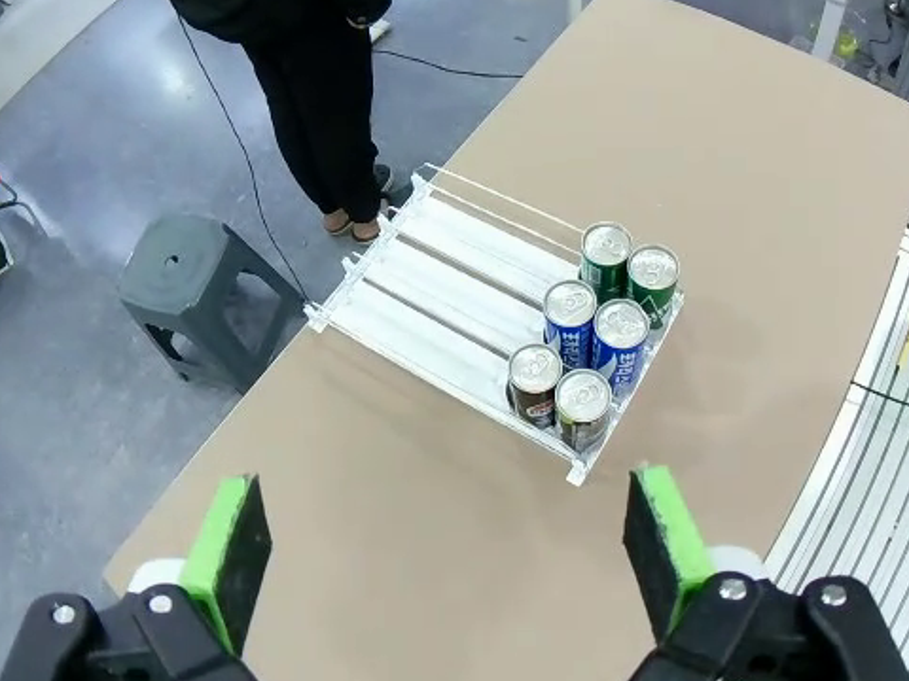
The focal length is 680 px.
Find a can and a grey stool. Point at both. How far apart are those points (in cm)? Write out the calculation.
Can: pixel (620, 324), depth ≈ 61.8 cm
Grey stool: pixel (186, 265), depth ≈ 150.0 cm
Offset across the image ≈ 77.0 cm
Depth offset = 150.0 - 61.8 = 88.2 cm
Distance = √(offset across the image² + depth offset²) = √(77.0² + 88.2²) = 117.1 cm
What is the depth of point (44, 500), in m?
1.68
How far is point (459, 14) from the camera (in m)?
2.47
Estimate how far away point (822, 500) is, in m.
0.74
